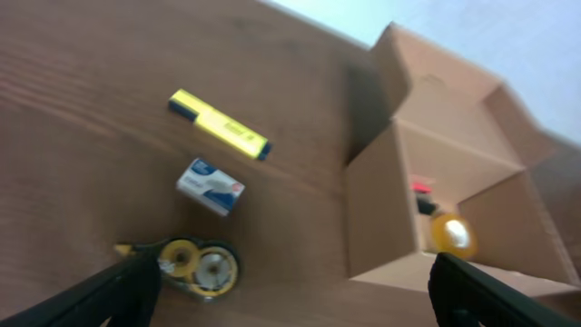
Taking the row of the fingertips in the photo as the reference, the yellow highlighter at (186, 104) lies above it.
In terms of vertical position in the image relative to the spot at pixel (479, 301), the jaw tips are further up.
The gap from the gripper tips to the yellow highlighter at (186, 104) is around 255 mm.
